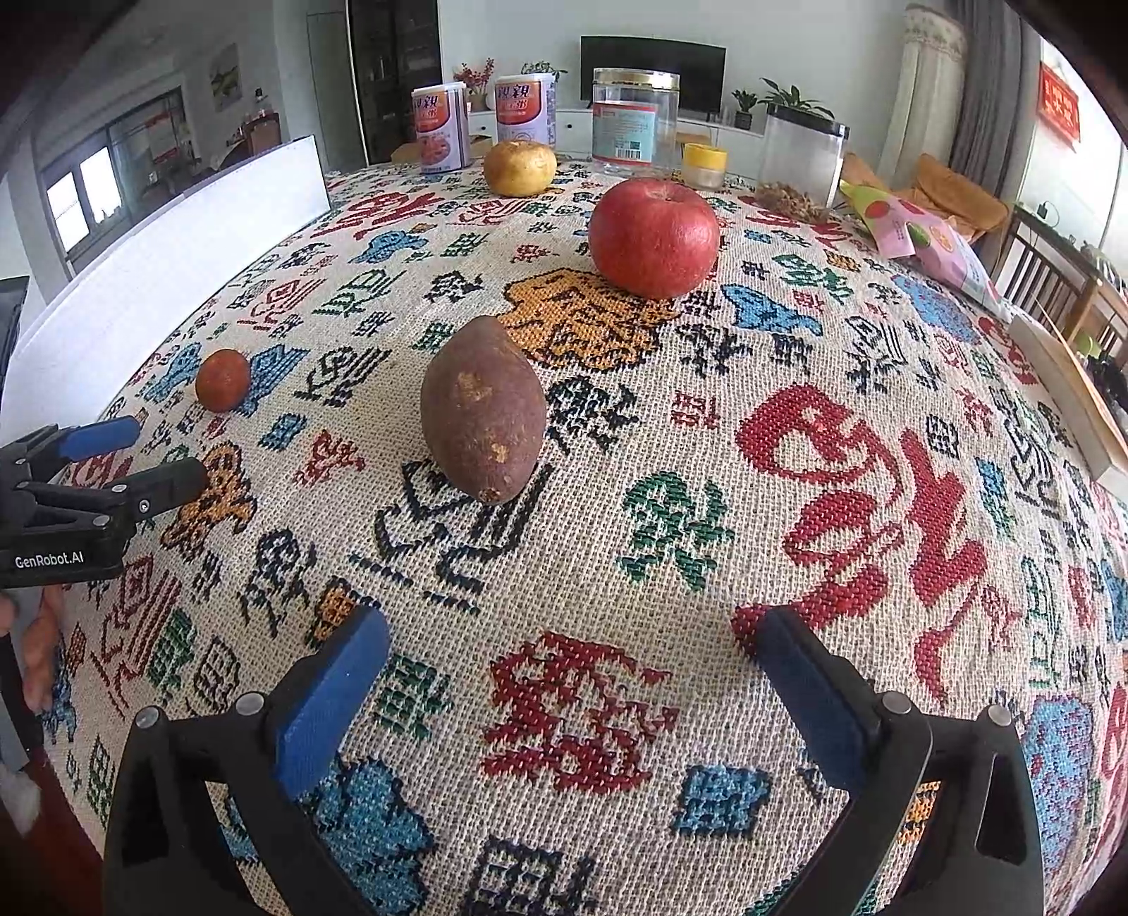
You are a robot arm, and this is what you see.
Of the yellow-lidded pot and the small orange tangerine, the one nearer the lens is the small orange tangerine.
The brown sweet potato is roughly 3.6 centimetres across.
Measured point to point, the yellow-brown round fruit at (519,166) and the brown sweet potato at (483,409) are 29.7 centimetres apart.
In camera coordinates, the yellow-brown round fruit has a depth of 28.0 centimetres.
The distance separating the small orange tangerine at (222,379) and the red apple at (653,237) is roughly 20.5 centimetres.
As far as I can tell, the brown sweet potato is 10.6 centimetres from the camera.
